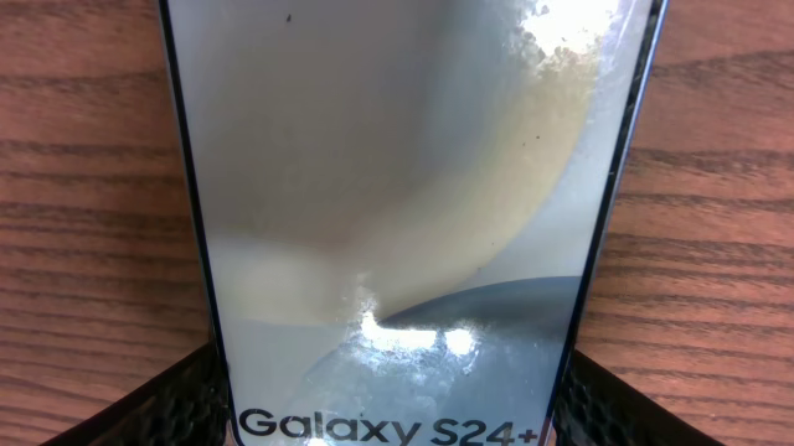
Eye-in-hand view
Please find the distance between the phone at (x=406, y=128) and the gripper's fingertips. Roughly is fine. About 6 cm straight-line.
